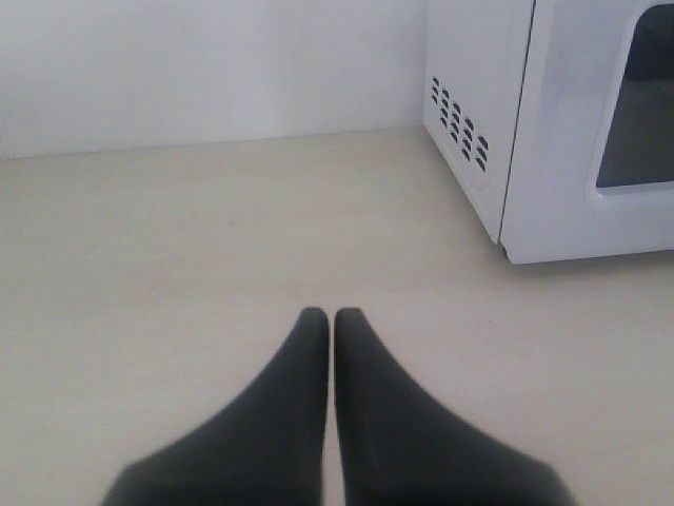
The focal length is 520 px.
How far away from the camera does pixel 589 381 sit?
325 mm

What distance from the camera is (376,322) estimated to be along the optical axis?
0.380m

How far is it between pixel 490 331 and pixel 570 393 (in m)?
0.065

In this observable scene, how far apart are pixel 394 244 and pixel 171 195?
0.256 meters

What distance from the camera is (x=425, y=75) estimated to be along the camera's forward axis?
62.3cm

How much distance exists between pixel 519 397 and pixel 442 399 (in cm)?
4.6

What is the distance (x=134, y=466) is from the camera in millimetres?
298

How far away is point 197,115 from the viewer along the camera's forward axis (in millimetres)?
640

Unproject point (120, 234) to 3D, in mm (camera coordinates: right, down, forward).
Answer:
(-206, 5, 502)

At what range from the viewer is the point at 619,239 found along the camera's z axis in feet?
1.300

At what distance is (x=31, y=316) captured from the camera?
1.348 feet

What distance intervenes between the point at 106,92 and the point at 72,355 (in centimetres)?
36.2

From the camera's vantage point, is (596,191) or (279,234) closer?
(596,191)

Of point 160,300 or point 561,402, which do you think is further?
point 160,300

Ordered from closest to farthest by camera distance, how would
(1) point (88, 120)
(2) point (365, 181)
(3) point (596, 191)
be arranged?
(3) point (596, 191) → (2) point (365, 181) → (1) point (88, 120)

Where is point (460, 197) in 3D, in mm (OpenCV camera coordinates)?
(125, -32, 517)

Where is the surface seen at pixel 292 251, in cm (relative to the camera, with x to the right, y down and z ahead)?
(-3.8, 1.9, 46.0)

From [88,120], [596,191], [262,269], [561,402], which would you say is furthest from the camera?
[88,120]

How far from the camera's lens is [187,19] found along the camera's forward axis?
57.5cm

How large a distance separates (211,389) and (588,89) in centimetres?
30.3

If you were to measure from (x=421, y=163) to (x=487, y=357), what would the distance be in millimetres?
284

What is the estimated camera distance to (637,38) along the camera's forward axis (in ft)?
1.005
